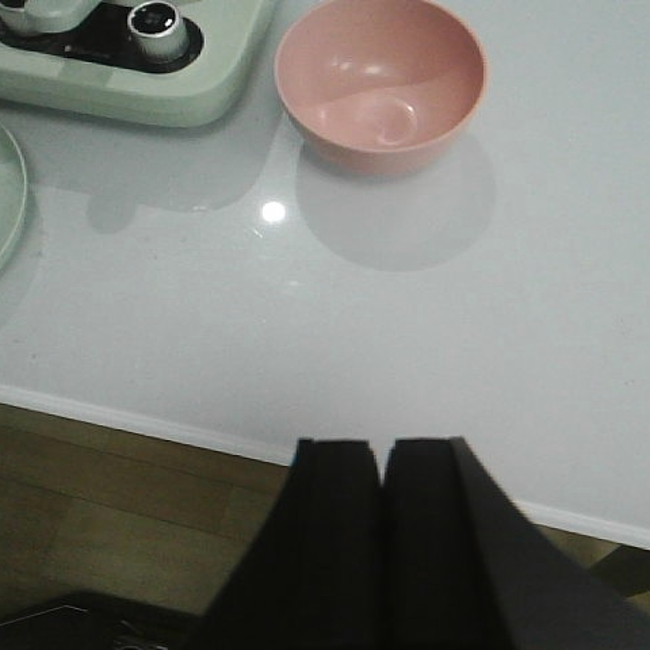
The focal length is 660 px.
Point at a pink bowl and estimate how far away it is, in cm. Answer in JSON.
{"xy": [381, 77], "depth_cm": 46.3}
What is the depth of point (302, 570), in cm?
7.7
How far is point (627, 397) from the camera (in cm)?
39.3
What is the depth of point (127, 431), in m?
0.382
